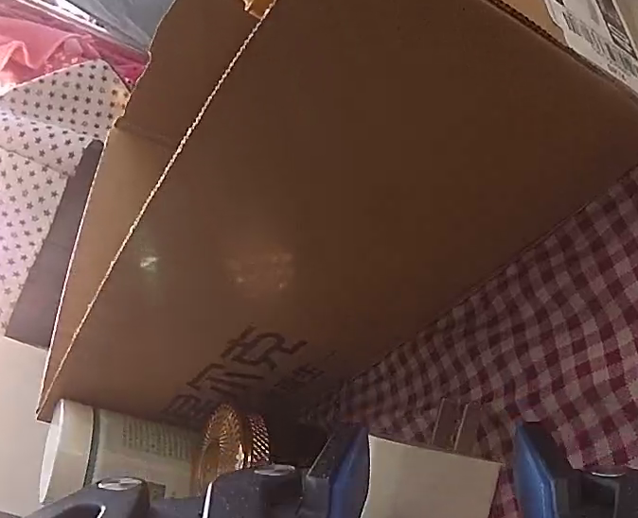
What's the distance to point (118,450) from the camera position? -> 0.291 m.
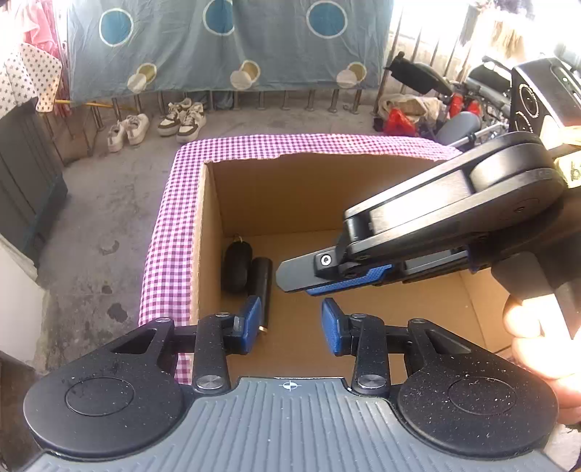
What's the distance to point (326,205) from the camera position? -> 0.290 m.
